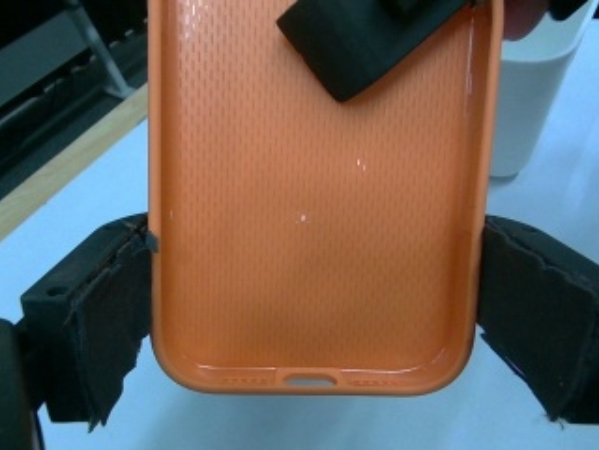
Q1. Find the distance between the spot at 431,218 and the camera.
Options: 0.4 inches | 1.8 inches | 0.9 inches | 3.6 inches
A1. 3.6 inches

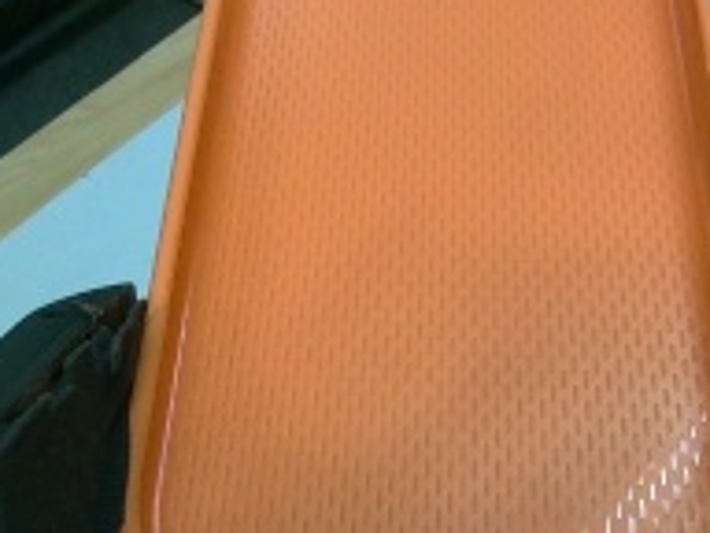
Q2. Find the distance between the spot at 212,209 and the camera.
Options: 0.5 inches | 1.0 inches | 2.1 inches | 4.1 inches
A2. 4.1 inches

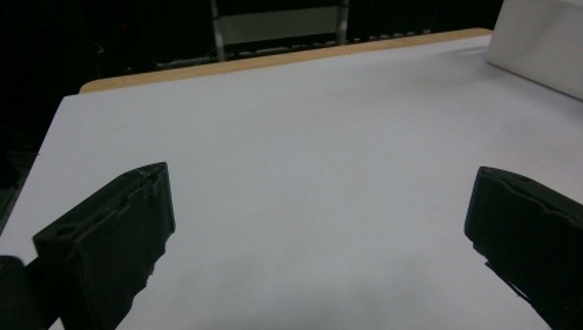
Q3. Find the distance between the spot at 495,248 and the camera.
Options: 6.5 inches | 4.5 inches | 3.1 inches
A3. 3.1 inches

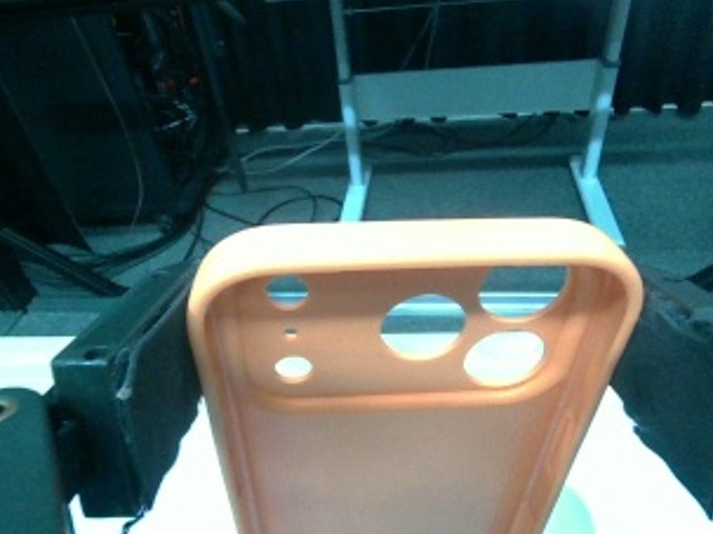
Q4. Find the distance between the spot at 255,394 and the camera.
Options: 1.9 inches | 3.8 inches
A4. 3.8 inches

